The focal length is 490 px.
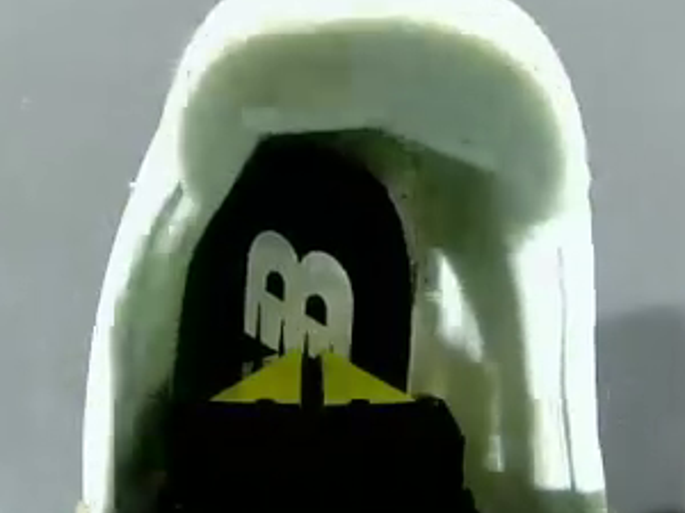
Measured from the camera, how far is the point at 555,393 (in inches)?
3.08

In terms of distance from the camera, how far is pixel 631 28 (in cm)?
17.0

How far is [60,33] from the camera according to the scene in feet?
0.51

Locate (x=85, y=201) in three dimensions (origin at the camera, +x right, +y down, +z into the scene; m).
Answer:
(-0.091, -0.017, 0.153)

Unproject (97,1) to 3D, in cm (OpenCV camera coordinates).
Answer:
(-10.0, -9.9, 15.6)

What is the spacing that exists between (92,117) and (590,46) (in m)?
0.20

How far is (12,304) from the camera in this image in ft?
0.49

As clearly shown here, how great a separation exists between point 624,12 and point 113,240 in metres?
0.23

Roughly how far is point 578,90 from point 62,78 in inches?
7.99

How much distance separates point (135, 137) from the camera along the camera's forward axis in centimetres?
15.6

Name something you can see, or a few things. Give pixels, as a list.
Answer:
- dark insole (300, 251)

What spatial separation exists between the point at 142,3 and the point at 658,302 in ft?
0.78

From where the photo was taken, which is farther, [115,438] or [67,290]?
[67,290]

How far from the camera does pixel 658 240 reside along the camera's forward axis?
0.17 m

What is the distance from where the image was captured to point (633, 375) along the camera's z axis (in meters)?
0.16

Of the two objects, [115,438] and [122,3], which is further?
[122,3]

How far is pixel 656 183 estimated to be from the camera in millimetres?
167
